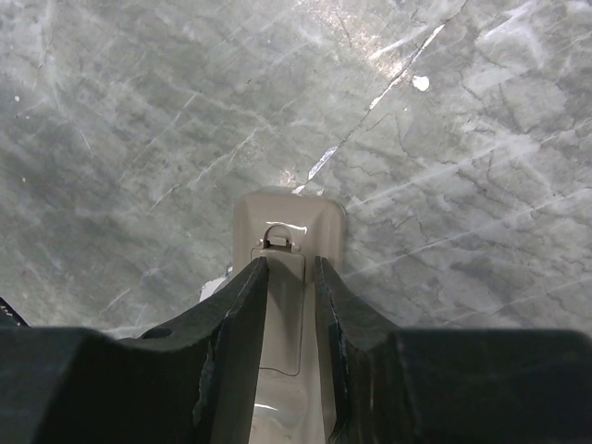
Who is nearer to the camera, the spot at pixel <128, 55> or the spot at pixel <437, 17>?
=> the spot at pixel <437, 17>
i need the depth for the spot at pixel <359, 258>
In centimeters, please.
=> 16.6 cm
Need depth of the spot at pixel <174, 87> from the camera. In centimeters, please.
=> 17.1 cm
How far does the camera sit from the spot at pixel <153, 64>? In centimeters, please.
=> 17.2 cm
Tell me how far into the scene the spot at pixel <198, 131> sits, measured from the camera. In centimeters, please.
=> 17.3 cm
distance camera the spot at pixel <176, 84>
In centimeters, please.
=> 17.1 cm
